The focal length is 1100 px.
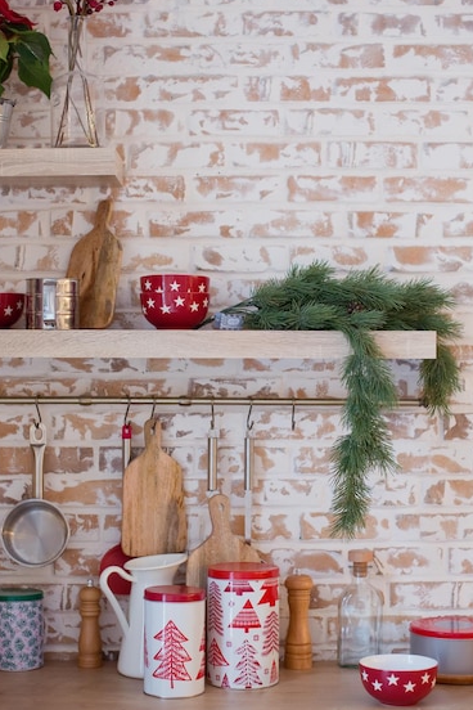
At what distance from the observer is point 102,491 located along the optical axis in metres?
2.10

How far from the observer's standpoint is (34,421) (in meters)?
2.11

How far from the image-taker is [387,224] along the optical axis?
2126 mm

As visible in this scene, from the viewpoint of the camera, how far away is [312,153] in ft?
6.97

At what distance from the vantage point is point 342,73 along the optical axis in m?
2.12

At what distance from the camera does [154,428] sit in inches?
82.2

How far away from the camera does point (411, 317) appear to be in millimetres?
2014

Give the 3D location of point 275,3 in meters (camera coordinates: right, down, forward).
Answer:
(0.08, -0.68, 2.12)

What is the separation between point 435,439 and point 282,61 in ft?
2.58

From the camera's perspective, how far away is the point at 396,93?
6.97ft

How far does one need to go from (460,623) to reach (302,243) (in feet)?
2.51

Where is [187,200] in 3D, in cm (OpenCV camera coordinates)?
(-10, -30, 212)

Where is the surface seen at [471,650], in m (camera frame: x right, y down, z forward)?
(0.41, 0.52, 1.93)

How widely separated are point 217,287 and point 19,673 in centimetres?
80

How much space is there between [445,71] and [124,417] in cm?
91

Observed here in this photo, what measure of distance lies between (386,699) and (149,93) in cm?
119

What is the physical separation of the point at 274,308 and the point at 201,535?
0.47 meters

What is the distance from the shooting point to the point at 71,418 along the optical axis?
211cm
